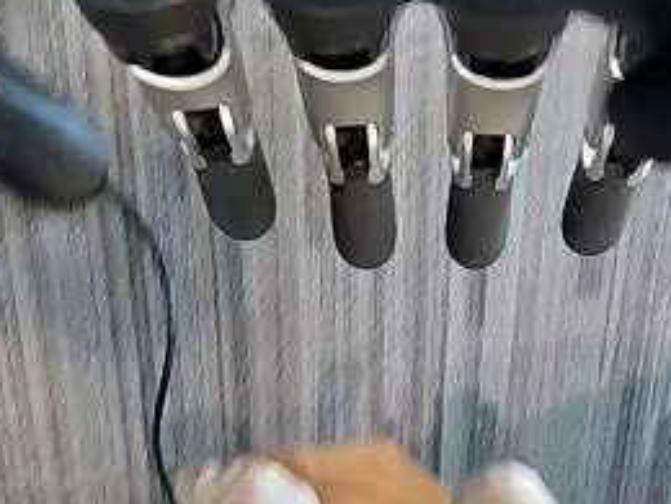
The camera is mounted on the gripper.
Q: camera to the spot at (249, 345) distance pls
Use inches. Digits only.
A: 23.7
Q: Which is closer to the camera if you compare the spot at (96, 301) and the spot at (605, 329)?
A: spot at (96, 301)
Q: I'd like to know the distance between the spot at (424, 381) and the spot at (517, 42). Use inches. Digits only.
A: 22.0
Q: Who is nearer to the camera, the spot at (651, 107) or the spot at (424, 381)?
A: spot at (651, 107)
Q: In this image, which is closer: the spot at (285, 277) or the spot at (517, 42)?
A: spot at (517, 42)
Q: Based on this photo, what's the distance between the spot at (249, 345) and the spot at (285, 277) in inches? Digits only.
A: 2.2
